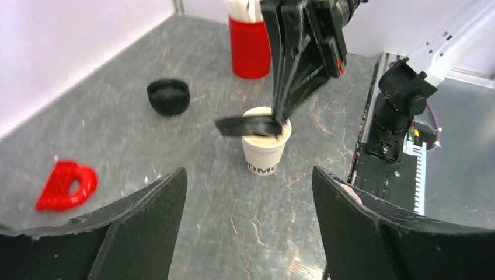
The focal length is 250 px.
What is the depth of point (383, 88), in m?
0.492
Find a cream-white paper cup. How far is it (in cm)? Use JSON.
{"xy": [263, 148], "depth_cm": 39.6}
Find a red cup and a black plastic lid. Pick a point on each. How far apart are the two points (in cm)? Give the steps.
Red cup: at (250, 45), depth: about 59.3 cm
Black plastic lid: at (260, 125), depth: about 28.4 cm
Offset in the image plane: about 20.9 cm
Depth offset = 59.3 - 28.4 = 30.9 cm
Straight-line distance = sqrt(offset in the image plane^2 + depth offset^2) = sqrt(20.9^2 + 30.9^2) = 37.3 cm
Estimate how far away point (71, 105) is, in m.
0.606
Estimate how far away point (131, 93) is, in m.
0.634
